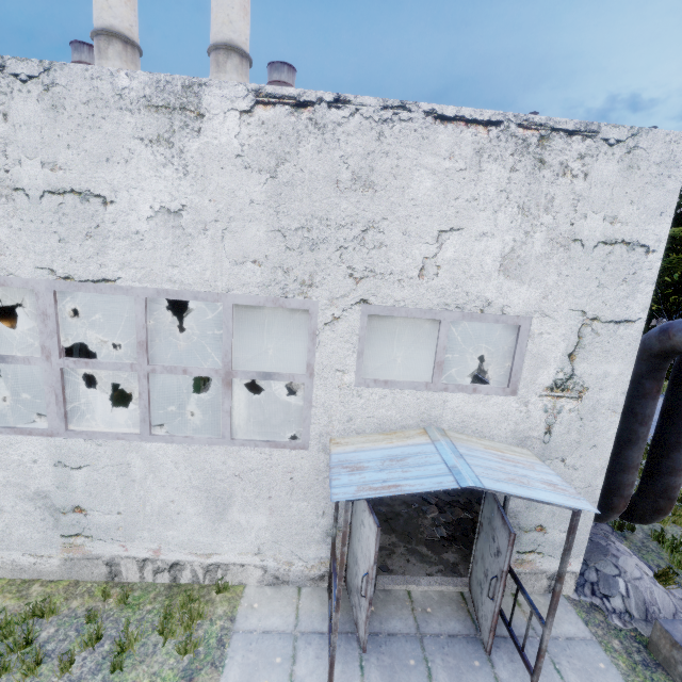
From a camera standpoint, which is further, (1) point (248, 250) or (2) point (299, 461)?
(2) point (299, 461)

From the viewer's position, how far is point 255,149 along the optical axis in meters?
4.70

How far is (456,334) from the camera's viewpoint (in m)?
24.1

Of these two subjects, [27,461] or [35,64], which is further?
[27,461]

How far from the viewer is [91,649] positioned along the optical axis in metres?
4.96

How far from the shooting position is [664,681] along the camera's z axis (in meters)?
5.16

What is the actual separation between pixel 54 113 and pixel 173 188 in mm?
1705

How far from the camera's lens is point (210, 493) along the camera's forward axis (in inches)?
226

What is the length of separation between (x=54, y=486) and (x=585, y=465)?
353 inches

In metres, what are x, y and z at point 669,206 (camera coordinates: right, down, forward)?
(4.90, -2.01, 5.09)

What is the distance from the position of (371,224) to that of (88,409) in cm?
1191

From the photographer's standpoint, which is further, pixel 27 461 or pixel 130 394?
pixel 130 394

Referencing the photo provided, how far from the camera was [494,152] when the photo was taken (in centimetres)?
483

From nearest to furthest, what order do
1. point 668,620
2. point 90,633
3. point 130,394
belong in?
point 90,633
point 668,620
point 130,394

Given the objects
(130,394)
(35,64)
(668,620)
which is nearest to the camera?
(35,64)

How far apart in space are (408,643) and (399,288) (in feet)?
18.4

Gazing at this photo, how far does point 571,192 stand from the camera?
4.99m

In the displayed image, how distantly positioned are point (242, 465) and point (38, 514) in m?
3.50

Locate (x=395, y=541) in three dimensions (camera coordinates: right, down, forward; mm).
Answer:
(1175, 4301, 7301)

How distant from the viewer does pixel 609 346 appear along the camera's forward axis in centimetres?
550

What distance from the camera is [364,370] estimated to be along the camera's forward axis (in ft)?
48.1

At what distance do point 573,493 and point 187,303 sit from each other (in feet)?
48.8

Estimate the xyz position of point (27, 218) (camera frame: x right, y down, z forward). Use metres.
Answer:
(-4.38, -1.70, 4.76)
